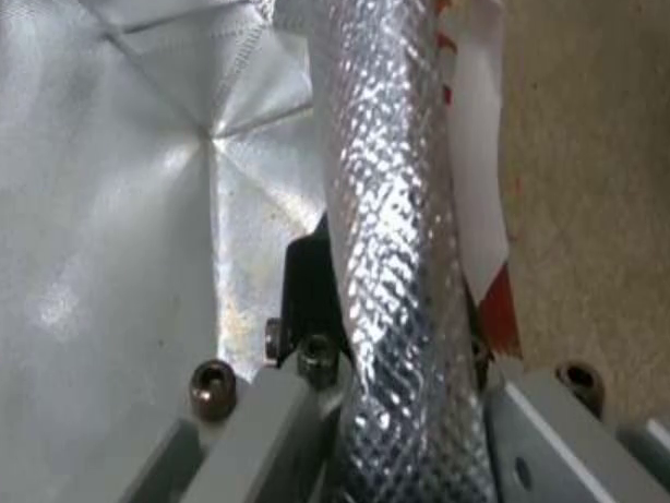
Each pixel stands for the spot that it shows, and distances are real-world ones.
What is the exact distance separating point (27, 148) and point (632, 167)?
0.54 metres

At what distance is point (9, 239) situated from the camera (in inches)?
8.34

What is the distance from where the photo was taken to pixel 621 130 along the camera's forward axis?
1.838 feet

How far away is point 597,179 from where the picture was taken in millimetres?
544

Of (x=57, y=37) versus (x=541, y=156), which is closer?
(x=57, y=37)

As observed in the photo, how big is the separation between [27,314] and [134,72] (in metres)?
0.10

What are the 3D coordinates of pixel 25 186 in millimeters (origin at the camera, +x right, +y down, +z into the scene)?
(-131, -21, 217)

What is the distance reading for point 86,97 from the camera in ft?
0.77

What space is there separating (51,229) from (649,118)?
571 millimetres

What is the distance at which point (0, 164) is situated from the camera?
21.0 centimetres

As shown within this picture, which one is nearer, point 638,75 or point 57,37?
point 57,37

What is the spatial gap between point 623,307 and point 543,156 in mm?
141

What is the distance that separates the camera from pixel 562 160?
1.832 feet

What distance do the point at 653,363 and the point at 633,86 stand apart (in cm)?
23.9

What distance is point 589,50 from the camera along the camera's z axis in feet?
1.99

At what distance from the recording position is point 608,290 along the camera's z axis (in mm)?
498

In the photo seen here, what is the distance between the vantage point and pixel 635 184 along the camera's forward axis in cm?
53.3

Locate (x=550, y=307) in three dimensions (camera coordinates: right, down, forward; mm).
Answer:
(200, 38, 503)

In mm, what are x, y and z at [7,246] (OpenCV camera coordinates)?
(-134, -2, 211)
